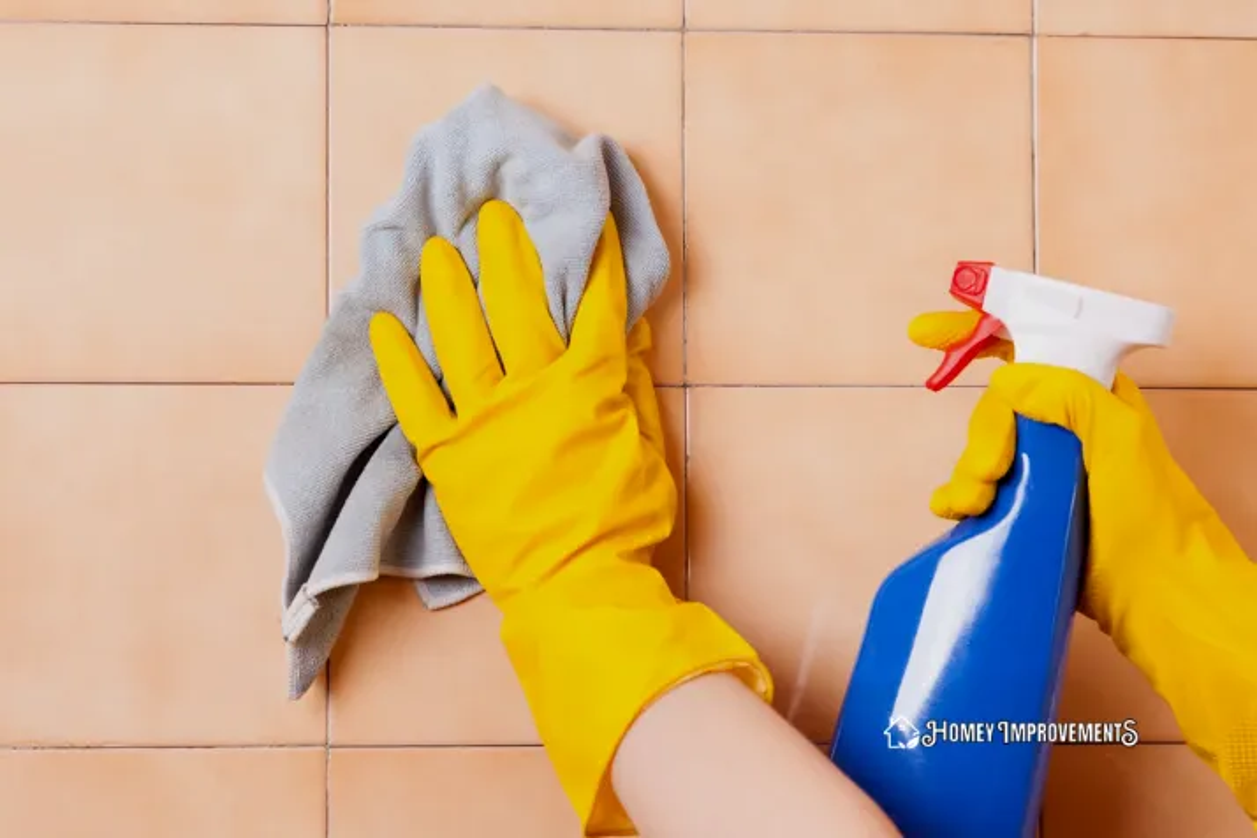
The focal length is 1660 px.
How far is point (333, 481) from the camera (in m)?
0.87
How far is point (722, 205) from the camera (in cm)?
91.8
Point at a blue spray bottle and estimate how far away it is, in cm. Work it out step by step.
Pixel: (988, 590)
Edge pixels: (925, 833), (1067, 284)
Size in the image = √((1067 − 925)² + (833 − 284)²) = 567 px
Physical size ≈ 26.6 cm
Distance from the camera = focal length × physical size / size in the image = 1660 × 26.6 / 567 = 77.9 cm
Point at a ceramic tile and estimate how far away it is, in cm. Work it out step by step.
Pixel: (525, 74)
Edge pixels: (331, 95), (680, 145)
Size in the image = √((680 − 331)² + (145 − 95)²) = 353 px
Physical size ≈ 19.4 cm
Distance from the camera = focal length × physical size / size in the image = 1660 × 19.4 / 353 = 91.2 cm
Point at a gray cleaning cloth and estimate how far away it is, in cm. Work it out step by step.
Pixel: (340, 382)
Edge pixels: (293, 694), (551, 124)
Size in the image = √((551 − 293)² + (694 − 124)²) = 626 px
Physical size ≈ 33.1 cm
Distance from the camera = focal length × physical size / size in the image = 1660 × 33.1 / 626 = 87.8 cm
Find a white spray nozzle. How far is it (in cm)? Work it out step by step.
Pixel: (1051, 323)
Edge pixels: (953, 296), (1169, 333)
Size in the image = √((1169 − 953)² + (333 − 296)²) = 219 px
Physical size ≈ 10.3 cm
Distance from the camera = focal length × physical size / size in the image = 1660 × 10.3 / 219 = 78.1 cm
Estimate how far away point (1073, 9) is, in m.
0.93
